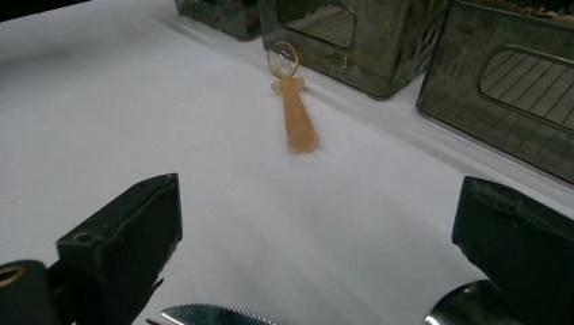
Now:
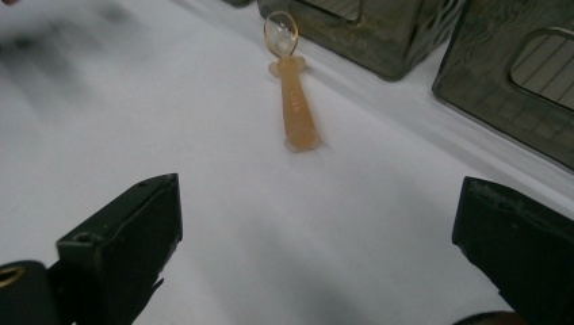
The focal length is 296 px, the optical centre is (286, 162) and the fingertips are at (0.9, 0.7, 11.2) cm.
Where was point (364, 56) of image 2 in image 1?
[356, 79]
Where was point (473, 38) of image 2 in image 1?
[447, 61]
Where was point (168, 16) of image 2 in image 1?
[179, 46]
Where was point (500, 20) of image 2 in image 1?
[468, 43]
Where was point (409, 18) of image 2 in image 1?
[394, 45]
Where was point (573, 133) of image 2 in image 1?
[539, 138]
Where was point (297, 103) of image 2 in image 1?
[298, 111]
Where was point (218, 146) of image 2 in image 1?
[223, 148]
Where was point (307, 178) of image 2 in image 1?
[307, 174]
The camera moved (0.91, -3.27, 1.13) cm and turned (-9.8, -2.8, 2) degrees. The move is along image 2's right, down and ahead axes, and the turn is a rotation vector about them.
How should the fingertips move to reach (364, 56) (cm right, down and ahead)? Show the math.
In image 1: (356, 79)
Lens distortion: small
Without the rotation = (356, 79) rotated by (9.8, 2.8, -2) degrees = (373, 17)
Shift in y = 17 − 56 = -39 px
Pixels from centre = 17 − 162 = -145 px
Depth = (focal length × move down − pixels from centre × move ahead) / shift = (296 × (-3.27) − (-145) × 1.13) / (-39) = (-967.92 − (-163.85)) / (-39) = -804.07 / (-39) = 20.6 cm
Right of the camera = (x − centre x) × depth / focal length = (364 − 286) × 20.6 / 296 = 5.4 cm
Down from the camera = (y − centre y) × depth / focal length = (56 − 162) × 20.6 / 296 = -7.4 cm
From the fingertips = (right, down, depth) − fingertips = (5.4, -7.4, 20.6) − (0.9, 0.7, 11.2) = (4.5, -8.1, 9.4) cm
Would the fingertips close on that exact spot? no
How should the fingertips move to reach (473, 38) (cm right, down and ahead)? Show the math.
In image 1: (447, 61)
Lens distortion: small
Without the rotation = (447, 61) rotated by (9.8, 2.8, -2) degrees = (476, -11)
Shift in y = -11 − 38 = -49 px
Pixels from centre = -11 − 162 = -173 px
Depth = (focal length × move down − pixels from centre × move ahead) / shift = (296 × (-3.27) − (-173) × 1.13) / (-49) = (-967.92 − (-195.49)) / (-49) = -772.43 / (-49) = 15.8 cm
Right of the camera = (x − centre x) × depth / focal length = (473 − 286) × 15.8 / 296 = 10.0 cm
Down from the camera = (y − centre y) × depth / focal length = (38 − 162) × 15.8 / 296 = -6.6 cm
From the fingertips = (right, down, depth) − fingertips = (10.0, -6.6, 15.8) − (0.9, 0.7, 11.2) = (9.1, -7.3, 4.6) cm
Would the fingertips close on that exact spot? no
